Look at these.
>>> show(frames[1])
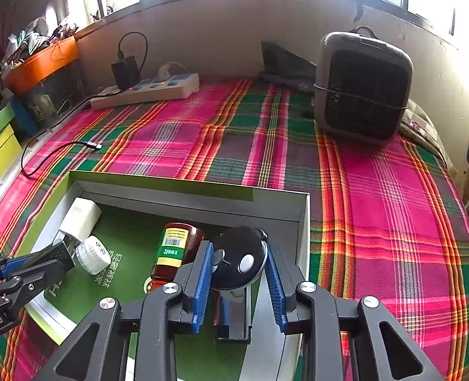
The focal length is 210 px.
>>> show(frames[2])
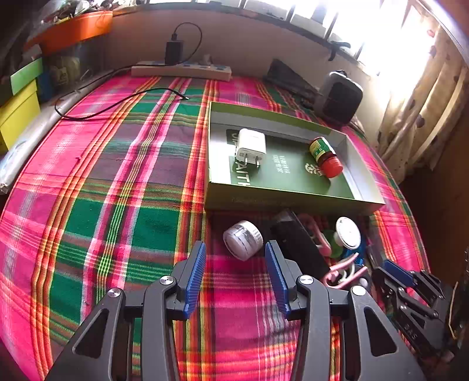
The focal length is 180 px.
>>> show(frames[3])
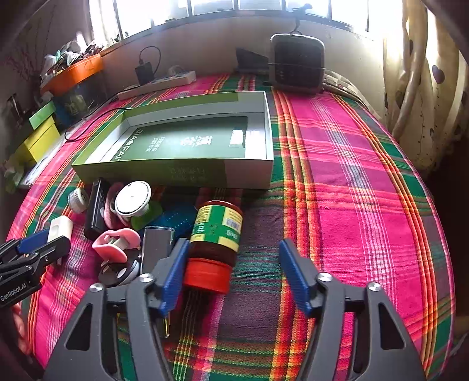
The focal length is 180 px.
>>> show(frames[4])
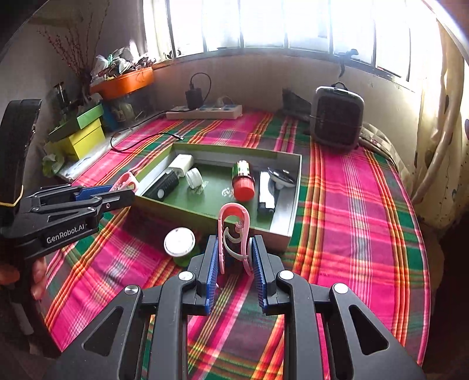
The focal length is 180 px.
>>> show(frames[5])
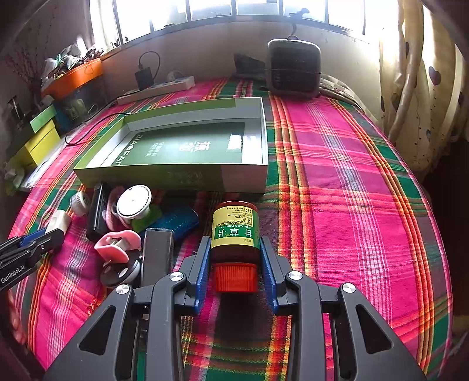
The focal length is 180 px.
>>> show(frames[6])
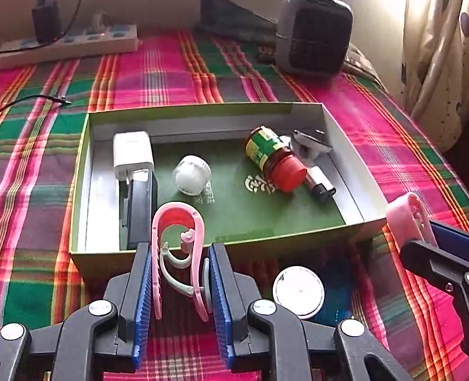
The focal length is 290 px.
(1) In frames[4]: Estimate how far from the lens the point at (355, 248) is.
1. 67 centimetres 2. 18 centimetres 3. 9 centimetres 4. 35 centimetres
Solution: 2. 18 centimetres
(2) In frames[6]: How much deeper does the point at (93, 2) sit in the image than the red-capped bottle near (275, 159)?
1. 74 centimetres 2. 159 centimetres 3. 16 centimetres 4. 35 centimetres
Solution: 3. 16 centimetres
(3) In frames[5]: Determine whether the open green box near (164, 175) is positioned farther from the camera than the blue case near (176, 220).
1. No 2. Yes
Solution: 2. Yes
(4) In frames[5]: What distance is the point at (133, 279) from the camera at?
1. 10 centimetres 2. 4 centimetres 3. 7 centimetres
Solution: 1. 10 centimetres
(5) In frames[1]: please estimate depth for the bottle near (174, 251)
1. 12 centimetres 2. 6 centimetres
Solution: 1. 12 centimetres
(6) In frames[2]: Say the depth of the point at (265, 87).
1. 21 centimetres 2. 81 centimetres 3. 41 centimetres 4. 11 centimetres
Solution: 3. 41 centimetres
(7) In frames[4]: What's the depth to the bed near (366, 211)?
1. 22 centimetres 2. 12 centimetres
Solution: 1. 22 centimetres
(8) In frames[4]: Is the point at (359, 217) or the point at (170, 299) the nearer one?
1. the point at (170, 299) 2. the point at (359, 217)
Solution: 1. the point at (170, 299)
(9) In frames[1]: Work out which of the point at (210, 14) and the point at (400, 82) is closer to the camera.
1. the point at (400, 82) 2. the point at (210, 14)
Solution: 1. the point at (400, 82)
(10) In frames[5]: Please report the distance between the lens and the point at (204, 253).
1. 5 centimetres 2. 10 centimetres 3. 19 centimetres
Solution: 2. 10 centimetres
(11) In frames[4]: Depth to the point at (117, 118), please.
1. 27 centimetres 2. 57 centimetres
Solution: 2. 57 centimetres
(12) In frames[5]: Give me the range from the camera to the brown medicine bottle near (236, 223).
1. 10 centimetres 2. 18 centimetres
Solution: 1. 10 centimetres
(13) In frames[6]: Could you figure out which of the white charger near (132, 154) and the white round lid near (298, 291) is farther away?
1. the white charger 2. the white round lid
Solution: 1. the white charger
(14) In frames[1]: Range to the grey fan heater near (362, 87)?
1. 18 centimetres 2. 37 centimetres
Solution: 1. 18 centimetres
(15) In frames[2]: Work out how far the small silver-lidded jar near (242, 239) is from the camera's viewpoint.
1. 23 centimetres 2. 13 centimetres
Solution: 2. 13 centimetres
